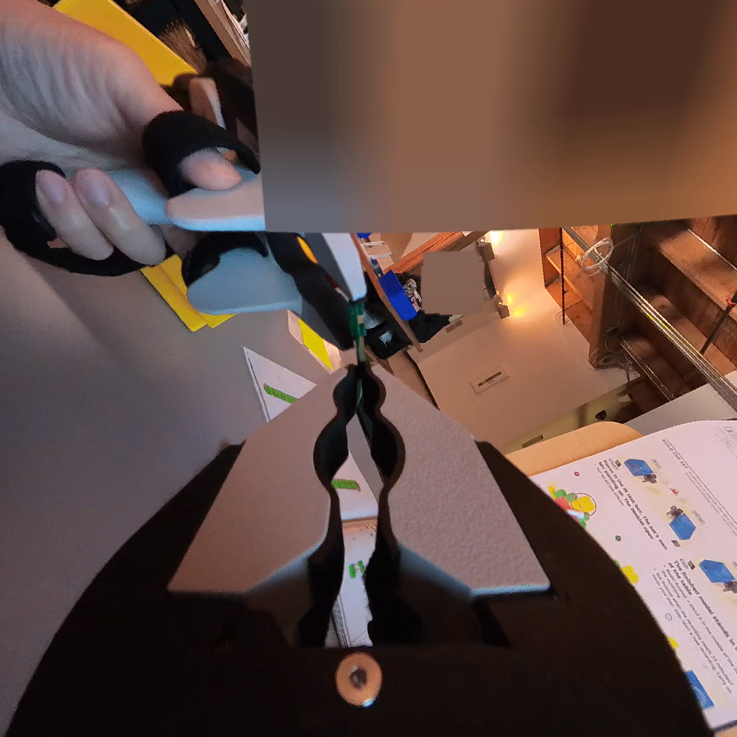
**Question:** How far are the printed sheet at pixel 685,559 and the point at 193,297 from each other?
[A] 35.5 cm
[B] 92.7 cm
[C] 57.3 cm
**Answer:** C

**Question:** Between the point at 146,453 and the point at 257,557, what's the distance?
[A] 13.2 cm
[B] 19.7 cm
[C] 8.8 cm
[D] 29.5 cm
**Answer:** B

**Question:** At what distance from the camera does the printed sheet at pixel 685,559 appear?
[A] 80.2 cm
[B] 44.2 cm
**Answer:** B

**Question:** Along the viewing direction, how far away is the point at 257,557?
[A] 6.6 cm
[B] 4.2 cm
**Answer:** A

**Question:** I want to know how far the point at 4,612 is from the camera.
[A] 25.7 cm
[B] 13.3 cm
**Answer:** B

